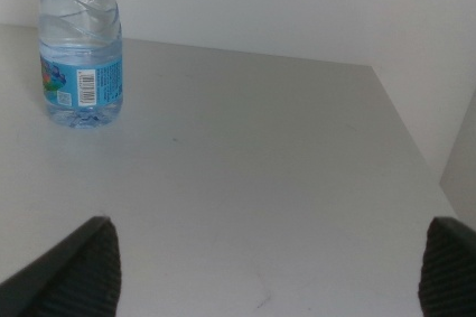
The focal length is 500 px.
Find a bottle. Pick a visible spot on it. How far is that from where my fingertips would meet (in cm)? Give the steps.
Where the fingertips would meet: at (271, 254), depth ≈ 11.9 cm
Bottle: at (80, 20), depth ≈ 40.1 cm
Forward = object depth - fingertip depth = 40.1 - 11.9 = 28.2 cm
Right of the fingertips ≈ -13.4 cm
Down from the fingertips ≈ -10.9 cm
Straight-line distance = √(forward² + right² + down²) = √(28.2² + (-13.4)² + (-10.9)²) = 33.1 cm
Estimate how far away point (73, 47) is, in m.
0.41
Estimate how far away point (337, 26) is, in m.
0.64
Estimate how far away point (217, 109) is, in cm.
51.1
